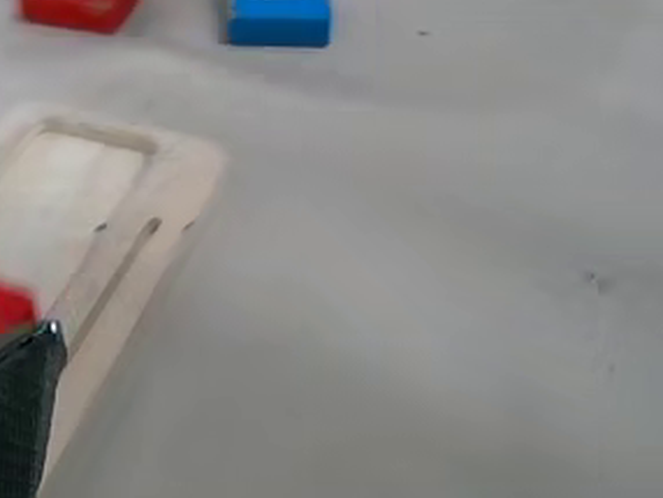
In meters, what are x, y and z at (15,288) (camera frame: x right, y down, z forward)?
(-0.065, 0.008, 0.183)

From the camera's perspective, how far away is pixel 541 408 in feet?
0.590

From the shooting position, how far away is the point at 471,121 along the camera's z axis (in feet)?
0.828

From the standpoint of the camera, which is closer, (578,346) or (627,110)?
(578,346)

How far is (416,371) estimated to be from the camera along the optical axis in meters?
0.185

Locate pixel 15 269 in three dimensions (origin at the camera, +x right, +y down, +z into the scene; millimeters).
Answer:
(-69, 5, 197)

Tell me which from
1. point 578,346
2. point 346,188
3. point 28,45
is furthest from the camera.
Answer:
point 28,45

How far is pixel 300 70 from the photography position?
0.871ft

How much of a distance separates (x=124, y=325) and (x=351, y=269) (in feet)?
0.172

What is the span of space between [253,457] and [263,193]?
78 mm

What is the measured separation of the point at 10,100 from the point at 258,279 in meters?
0.096

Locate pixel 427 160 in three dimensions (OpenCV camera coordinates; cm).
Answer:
(2.5, -2.3, 23.8)

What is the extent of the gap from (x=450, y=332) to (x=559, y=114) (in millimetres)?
93

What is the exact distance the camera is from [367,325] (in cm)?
19.3

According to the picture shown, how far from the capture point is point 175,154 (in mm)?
229

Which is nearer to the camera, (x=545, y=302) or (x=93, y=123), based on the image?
(x=545, y=302)

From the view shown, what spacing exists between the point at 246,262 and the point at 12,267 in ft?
0.169

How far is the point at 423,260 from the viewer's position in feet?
0.689

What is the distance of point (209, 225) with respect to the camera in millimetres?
215

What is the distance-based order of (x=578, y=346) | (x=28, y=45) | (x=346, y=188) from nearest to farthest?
1. (x=578, y=346)
2. (x=346, y=188)
3. (x=28, y=45)

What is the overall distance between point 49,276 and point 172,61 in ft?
0.305

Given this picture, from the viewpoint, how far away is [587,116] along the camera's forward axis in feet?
0.847

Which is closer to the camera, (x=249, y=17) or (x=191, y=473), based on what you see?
(x=191, y=473)
